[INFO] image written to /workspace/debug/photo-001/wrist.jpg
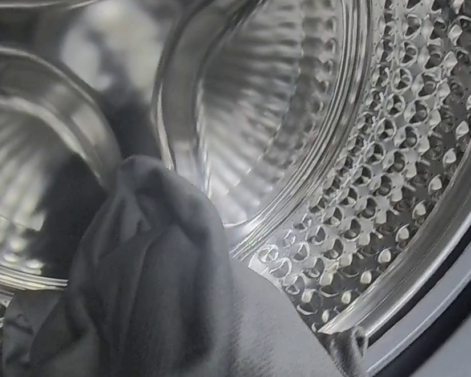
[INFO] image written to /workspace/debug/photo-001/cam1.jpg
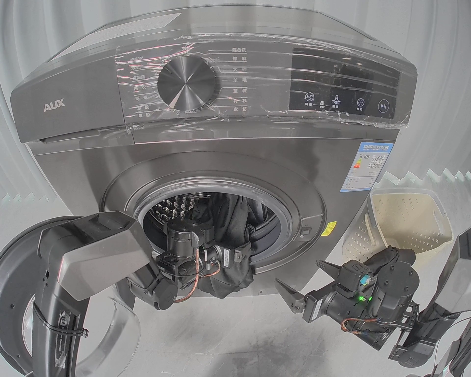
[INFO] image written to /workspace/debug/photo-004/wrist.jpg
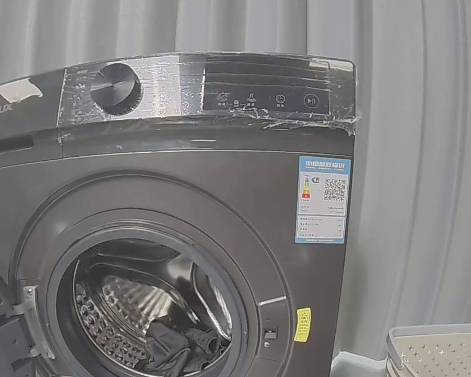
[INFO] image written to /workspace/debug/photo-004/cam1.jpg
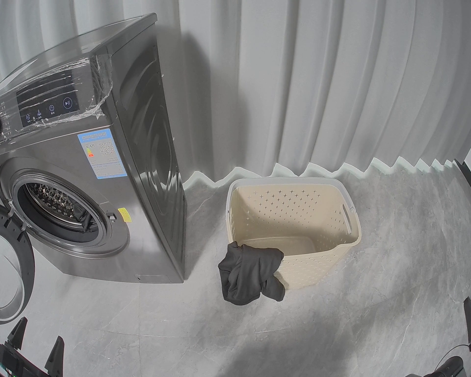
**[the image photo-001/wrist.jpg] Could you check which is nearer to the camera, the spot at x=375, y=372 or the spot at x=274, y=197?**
the spot at x=375, y=372

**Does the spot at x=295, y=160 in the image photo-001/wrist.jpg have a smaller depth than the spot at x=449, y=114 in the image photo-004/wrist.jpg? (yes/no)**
yes

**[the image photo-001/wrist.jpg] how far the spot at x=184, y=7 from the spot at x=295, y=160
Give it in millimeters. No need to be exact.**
about 201 mm

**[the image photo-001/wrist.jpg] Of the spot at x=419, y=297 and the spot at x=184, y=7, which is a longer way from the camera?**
the spot at x=184, y=7

